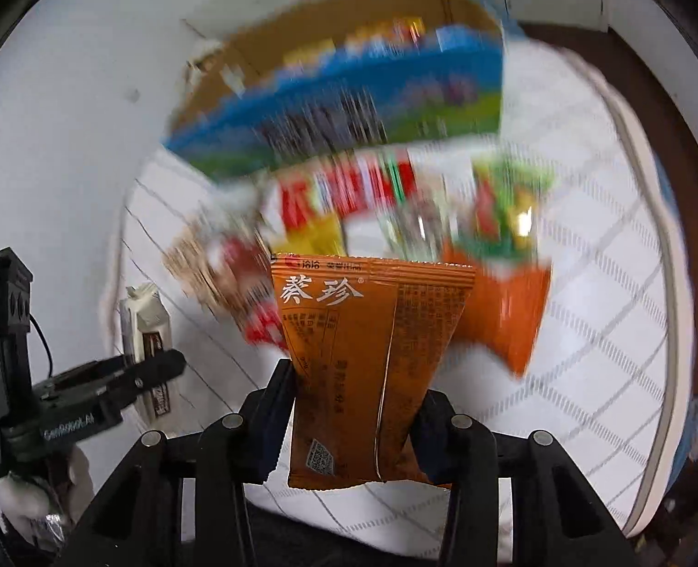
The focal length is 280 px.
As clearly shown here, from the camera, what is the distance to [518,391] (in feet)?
0.608

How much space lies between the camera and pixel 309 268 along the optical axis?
85mm

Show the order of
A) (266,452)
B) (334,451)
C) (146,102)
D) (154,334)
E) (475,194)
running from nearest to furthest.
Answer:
1. (266,452)
2. (334,451)
3. (154,334)
4. (475,194)
5. (146,102)

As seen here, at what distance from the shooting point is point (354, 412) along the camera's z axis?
93mm

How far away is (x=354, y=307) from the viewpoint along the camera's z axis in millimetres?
86

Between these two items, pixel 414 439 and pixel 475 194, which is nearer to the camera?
pixel 414 439

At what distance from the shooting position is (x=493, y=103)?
0.188 metres

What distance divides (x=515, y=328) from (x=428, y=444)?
0.500 feet

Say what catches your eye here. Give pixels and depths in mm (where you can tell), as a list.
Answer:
- cream packet [148,322]
- white wall [72,97]
- orange snack packet [371,350]: 87 mm

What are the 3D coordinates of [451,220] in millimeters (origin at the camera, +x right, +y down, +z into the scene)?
(83, -51, 217)

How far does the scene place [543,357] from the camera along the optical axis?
0.596 feet

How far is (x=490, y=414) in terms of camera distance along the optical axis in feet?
0.625

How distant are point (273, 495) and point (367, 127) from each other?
0.425 meters

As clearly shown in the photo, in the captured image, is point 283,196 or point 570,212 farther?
point 283,196

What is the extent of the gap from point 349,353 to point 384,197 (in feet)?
0.615

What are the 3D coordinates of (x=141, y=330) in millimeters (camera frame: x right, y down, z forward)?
(-140, 30, 153)

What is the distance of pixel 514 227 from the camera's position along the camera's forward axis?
0.194 meters

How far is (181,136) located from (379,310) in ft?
0.990
